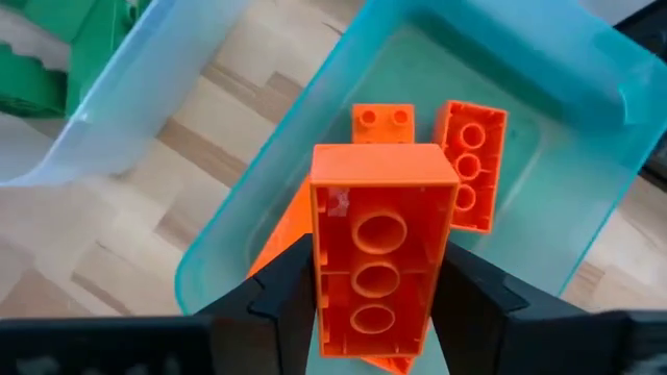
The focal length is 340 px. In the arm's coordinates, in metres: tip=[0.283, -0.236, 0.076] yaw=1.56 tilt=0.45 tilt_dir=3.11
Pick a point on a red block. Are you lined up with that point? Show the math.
Red block: pixel (383, 255)
Spot straight below the gripper: (371, 245)
Gap right in the picture ≈ 0.000 m
Gap up in the picture ≈ -0.001 m
Picture right, in the arm's axes = (cos(yaw), sin(yaw)) = (cos(1.56), sin(1.56)) = (0.011, 1.000)
Picture up, in the arm's axes = (-sin(yaw), cos(yaw)) = (-1.000, 0.011)
Move = gap right × picture right + gap up × picture up = 0.000 × (0.011, 1.000) + (-0.001) × (-1.000, 0.011) = (0.001, 0.000) m
Target = tip + move = (0.283, -0.236) + (0.001, 0.000) = (0.284, -0.236) m
Length of the move = √(0.001² + 0.000²) = 0.001 m
Lined up (within 0.02 m)? 0.001 < 0.02, so yes
